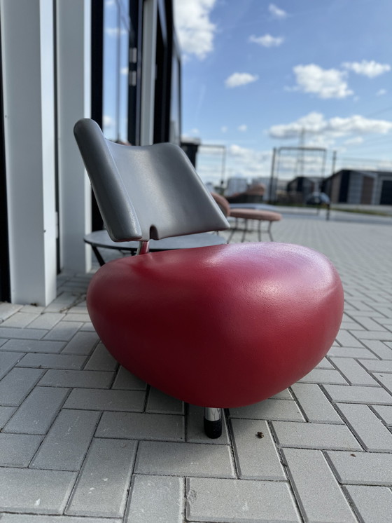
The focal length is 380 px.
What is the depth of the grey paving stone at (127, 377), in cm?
147.1
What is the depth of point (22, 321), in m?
2.031
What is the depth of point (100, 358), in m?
1.639
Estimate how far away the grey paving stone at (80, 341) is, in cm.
180.8
